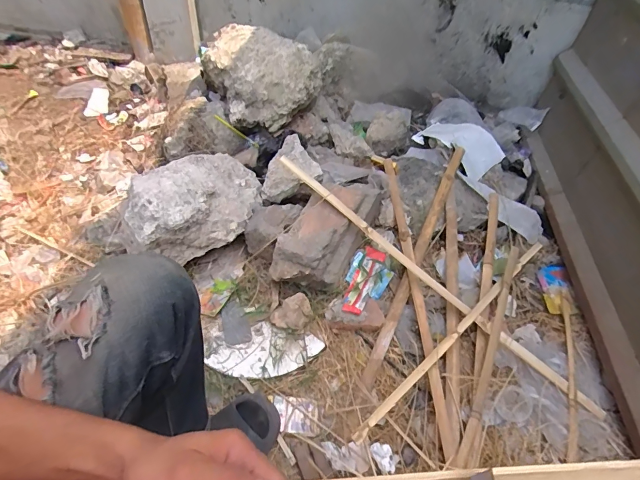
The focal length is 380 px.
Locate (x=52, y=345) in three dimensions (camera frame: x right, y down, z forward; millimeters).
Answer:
(-251, 99, 354)

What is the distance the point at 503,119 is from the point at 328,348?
108.4cm

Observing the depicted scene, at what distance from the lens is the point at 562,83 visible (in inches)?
49.29

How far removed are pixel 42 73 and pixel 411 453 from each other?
1643mm

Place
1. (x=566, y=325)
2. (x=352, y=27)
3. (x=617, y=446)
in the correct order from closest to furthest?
(x=617, y=446) < (x=566, y=325) < (x=352, y=27)

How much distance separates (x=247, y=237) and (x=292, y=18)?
87.6cm

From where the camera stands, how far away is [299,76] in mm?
1115

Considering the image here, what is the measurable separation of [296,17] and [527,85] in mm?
864

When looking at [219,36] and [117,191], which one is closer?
[117,191]

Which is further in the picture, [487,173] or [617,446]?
[487,173]

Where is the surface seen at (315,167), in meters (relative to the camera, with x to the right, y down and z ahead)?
(-0.011, -0.195, 1.017)

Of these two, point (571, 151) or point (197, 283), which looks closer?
point (197, 283)

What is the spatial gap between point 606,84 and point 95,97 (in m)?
1.587

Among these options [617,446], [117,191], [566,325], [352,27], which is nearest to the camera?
[617,446]

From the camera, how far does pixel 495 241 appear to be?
1.077 meters

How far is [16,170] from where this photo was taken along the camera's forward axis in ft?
3.455

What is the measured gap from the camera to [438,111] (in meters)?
1.365

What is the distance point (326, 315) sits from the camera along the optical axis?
0.875 m

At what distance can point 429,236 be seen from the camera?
995 millimetres

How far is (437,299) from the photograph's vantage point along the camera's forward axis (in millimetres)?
965

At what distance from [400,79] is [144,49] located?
3.234 ft

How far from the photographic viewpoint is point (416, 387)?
82.1 cm

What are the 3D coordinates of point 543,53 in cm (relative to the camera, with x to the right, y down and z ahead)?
(76.1, -63.3, 128.4)
